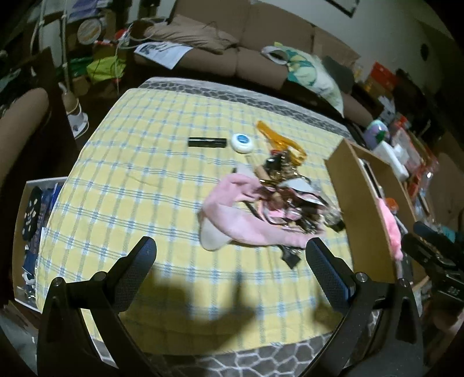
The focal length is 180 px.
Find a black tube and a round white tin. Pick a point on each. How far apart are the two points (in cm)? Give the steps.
Black tube: at (207, 142), depth ≈ 31.6 cm
Round white tin: at (242, 141), depth ≈ 33.8 cm
Gap in the image plane ≈ 6.4 cm
Depth gap = 33.8 − 31.6 = 2.2 cm
Total distance = √(gap in the image plane² + depth gap²) = √(6.4² + 2.2²) = 6.8 cm
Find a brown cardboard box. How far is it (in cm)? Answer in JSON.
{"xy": [365, 203], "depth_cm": 26.0}
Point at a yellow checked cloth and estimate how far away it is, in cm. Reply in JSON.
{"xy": [139, 185], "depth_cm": 24.1}
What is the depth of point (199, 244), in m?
0.219
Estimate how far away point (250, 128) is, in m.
0.398
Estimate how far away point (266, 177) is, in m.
0.306
